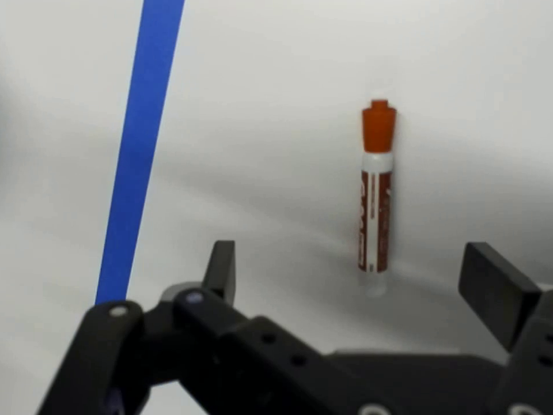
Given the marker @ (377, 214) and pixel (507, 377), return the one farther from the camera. The marker @ (377, 214).
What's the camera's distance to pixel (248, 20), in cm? Roughly 23.0cm.
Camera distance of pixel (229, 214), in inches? Roughly 11.0in.
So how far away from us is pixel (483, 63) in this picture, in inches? Roughly 8.7in.
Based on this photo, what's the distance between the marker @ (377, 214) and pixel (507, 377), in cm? Roughly 17.3cm.
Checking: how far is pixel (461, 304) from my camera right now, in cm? Roughly 27.4cm.
